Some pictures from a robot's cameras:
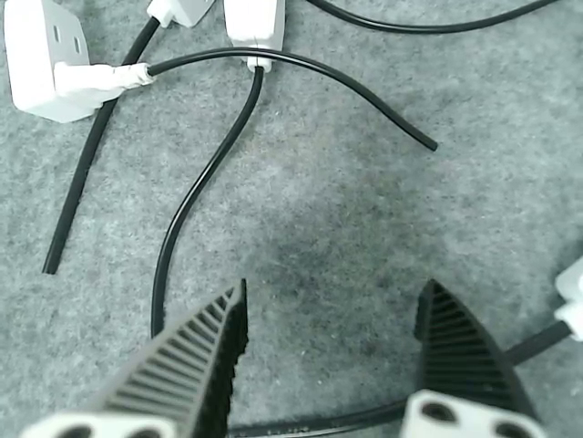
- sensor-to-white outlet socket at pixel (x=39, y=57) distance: 17.0cm.
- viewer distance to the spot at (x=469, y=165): 16.6cm.
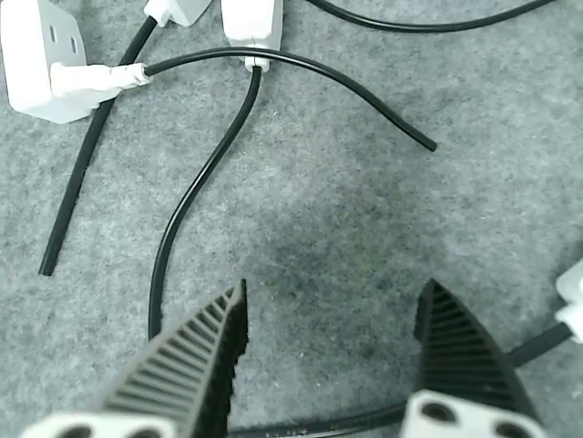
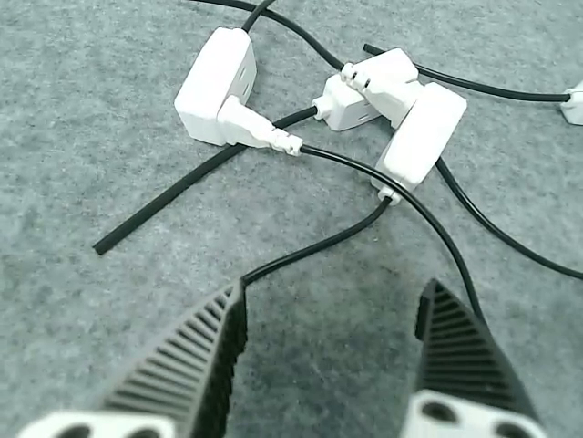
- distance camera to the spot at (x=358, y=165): 18.5cm.
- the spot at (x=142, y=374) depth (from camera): 8.3cm.
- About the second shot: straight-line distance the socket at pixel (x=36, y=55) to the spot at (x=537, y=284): 21.5cm.
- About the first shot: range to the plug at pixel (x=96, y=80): 17.1cm.
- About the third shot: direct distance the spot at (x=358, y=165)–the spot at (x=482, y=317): 8.5cm.
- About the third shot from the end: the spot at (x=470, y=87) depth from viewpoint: 17.4cm.
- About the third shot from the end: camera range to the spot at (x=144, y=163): 18.8cm.
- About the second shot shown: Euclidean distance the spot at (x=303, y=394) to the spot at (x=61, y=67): 16.2cm.
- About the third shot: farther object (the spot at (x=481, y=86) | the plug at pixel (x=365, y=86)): The spot at (x=481, y=86).
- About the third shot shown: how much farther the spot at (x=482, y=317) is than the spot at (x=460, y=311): 8.0cm.
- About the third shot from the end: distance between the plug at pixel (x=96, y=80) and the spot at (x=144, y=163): 3.9cm.
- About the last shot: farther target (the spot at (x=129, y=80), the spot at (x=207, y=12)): The spot at (x=207, y=12).
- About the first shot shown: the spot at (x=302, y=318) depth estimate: 16.1cm.
